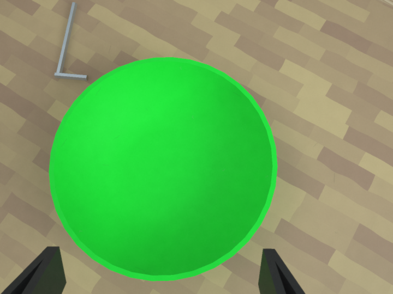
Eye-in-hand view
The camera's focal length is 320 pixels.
* **the hex key seen at column 65, row 49 above/below tool axis (wrist cam):** Up 5.4 centimeters
* **range to the bowl seen at column 163, row 169 from gripper tips:** 11.5 centimeters
* **lateral gap from the jaws to the hex key seen at column 65, row 49:** Left 8.9 centimeters
